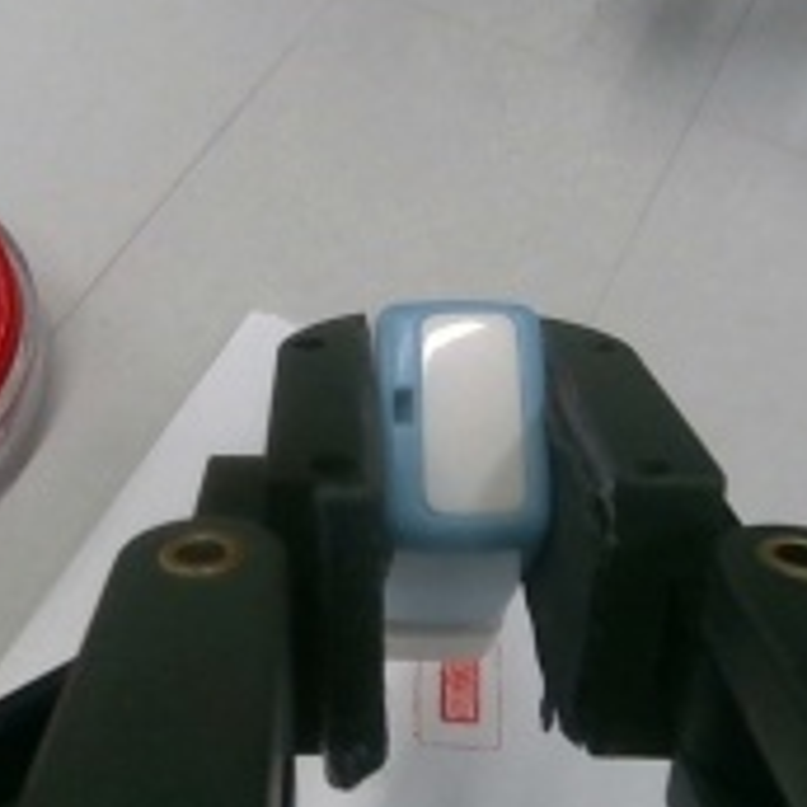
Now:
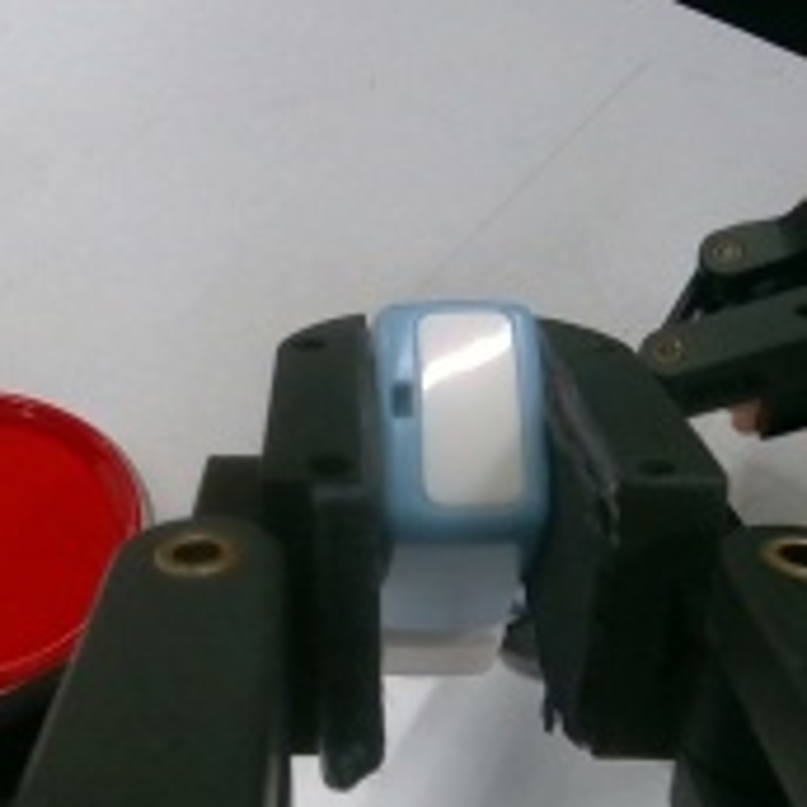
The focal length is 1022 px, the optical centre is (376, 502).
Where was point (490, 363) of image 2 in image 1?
moved
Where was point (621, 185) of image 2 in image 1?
out of view
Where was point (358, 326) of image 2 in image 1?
on the gripper
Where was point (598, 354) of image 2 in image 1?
on the gripper
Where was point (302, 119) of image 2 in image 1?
out of view
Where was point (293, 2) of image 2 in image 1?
out of view
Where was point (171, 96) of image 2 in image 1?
out of view
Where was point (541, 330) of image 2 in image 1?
on the gripper
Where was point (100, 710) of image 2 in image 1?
on the gripper
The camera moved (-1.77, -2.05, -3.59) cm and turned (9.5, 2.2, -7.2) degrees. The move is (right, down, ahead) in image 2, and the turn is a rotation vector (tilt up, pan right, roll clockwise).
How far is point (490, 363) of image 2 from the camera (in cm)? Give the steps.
Match in image 1: it moved, so can't triangulate
Depth by eye ≈ 10.4 cm
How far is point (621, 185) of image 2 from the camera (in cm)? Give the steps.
Match in image 1: out of view, so can't triangulate
Depth by eye ≈ 35.7 cm
